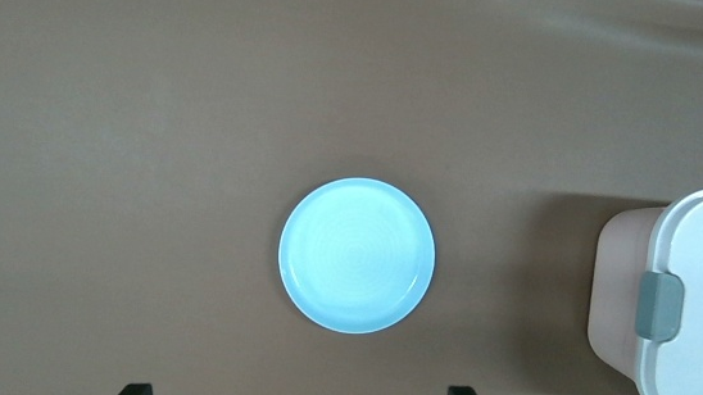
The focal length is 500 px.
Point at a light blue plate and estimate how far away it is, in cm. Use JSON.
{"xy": [357, 246], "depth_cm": 60.6}
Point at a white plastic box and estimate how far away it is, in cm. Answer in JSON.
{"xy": [665, 285], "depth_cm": 46.7}
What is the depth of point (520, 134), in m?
0.614
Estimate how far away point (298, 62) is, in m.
0.596
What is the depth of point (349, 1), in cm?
59.6
